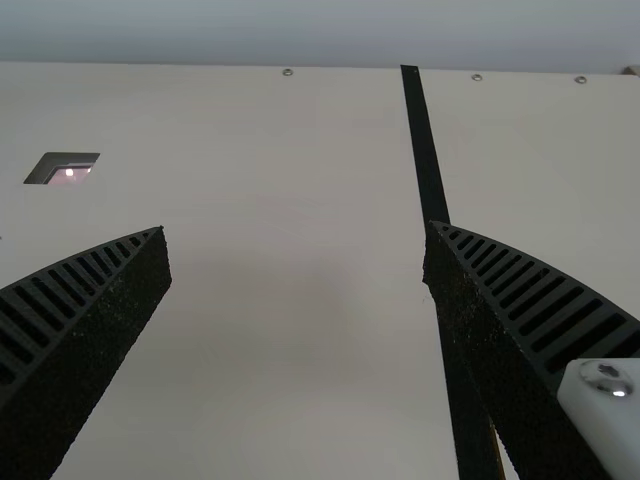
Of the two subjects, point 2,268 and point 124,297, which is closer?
point 124,297

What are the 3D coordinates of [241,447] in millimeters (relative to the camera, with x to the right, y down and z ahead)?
(-50, 130, 245)

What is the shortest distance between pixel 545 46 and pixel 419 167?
0.34 m

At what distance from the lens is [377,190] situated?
0.39m

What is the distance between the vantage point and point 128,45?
1.951 ft

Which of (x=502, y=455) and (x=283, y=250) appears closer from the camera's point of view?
(x=502, y=455)

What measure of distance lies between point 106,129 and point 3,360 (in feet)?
1.53

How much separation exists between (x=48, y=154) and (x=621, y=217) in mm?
595

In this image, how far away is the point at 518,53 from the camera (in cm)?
56.7

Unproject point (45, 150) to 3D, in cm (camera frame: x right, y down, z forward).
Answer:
(-31.2, -10.1, 44.0)

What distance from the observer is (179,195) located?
39.0 cm

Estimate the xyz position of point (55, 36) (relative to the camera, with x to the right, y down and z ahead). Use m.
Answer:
(-0.404, -0.309, 0.591)

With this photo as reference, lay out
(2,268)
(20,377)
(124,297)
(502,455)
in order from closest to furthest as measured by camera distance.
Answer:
1. (20,377)
2. (124,297)
3. (502,455)
4. (2,268)

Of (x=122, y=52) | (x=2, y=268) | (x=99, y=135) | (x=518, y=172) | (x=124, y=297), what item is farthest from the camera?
(x=122, y=52)

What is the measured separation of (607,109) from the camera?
463 mm

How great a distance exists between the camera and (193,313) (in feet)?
1.00

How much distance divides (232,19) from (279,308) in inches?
18.02

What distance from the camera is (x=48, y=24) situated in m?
0.58

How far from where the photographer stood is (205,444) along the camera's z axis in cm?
24.6

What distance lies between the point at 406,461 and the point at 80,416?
21.3cm

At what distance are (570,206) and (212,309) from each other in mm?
338

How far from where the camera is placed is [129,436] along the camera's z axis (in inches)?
9.83

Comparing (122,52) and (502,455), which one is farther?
(122,52)
